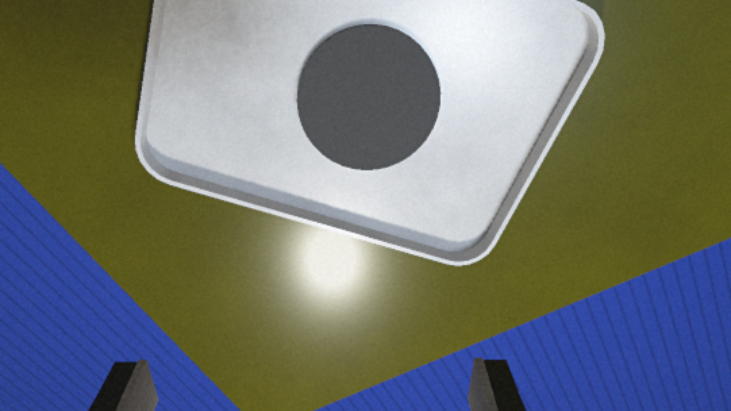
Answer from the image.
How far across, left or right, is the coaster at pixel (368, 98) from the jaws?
Right: 0.9 in
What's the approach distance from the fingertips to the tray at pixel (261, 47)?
9.5 in
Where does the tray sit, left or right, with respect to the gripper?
Left
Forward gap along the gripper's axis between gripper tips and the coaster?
9.4 in
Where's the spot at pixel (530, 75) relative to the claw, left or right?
Right
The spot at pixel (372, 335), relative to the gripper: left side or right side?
Right
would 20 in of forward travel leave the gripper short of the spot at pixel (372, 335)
Nope
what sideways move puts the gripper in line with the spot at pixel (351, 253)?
Right: 0.5 in
